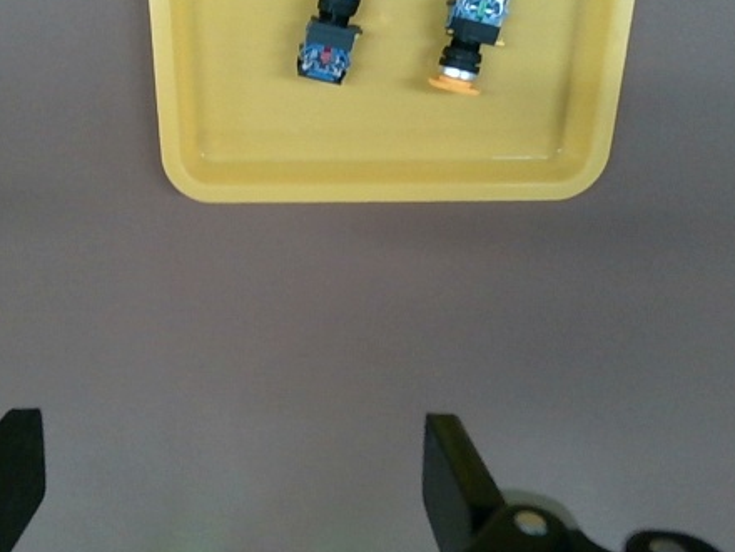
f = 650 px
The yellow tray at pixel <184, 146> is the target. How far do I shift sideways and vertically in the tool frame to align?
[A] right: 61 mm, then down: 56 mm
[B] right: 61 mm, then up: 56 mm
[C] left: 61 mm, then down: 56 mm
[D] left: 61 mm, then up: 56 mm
[D]
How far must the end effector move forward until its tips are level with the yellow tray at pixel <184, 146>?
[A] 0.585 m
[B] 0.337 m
[B]
